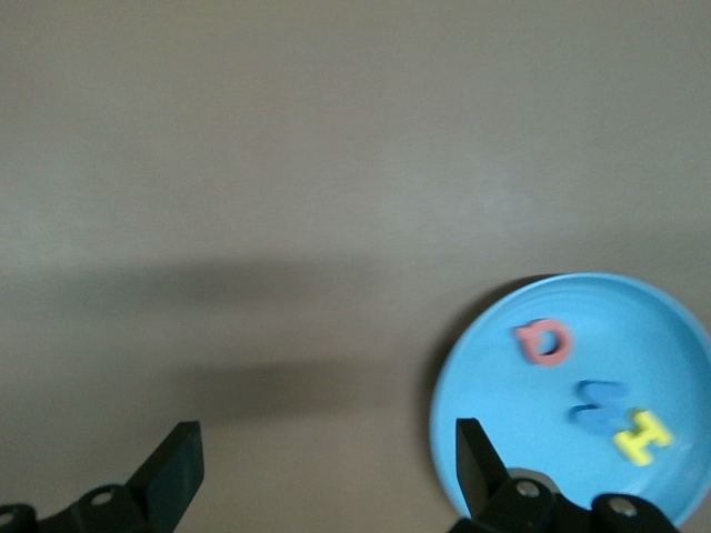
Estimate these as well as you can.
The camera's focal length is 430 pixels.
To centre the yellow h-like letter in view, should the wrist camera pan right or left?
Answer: right
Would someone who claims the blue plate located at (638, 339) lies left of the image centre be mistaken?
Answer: yes
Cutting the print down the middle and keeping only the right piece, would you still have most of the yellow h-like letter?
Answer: yes
